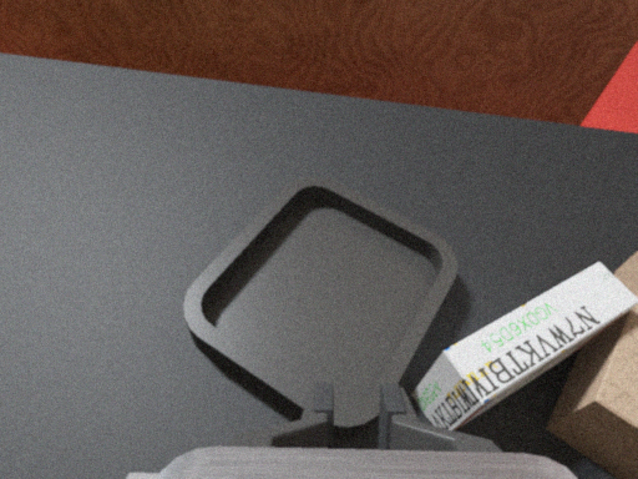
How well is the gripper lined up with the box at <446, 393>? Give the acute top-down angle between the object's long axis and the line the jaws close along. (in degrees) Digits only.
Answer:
31
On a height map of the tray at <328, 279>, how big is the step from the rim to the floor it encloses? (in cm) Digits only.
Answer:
1.3
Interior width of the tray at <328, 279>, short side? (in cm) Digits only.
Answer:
9.3
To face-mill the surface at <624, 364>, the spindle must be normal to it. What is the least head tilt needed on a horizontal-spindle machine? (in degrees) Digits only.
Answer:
90
